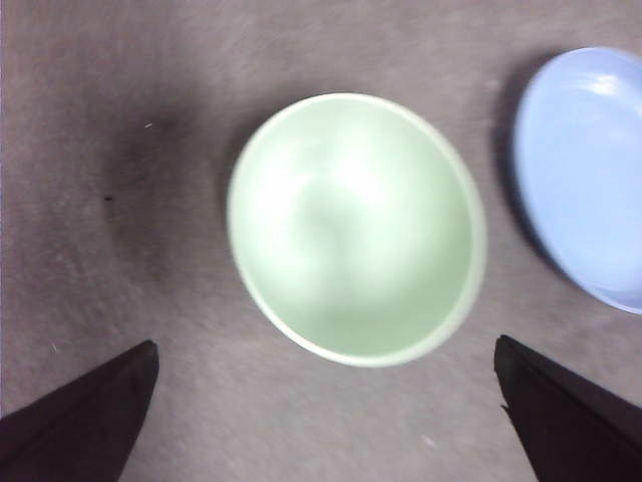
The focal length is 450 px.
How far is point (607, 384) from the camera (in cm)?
32.7
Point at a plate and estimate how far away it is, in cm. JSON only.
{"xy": [587, 171], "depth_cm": 34.8}
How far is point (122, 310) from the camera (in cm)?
23.8
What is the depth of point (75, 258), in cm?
23.6
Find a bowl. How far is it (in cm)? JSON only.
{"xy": [356, 229], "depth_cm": 28.9}
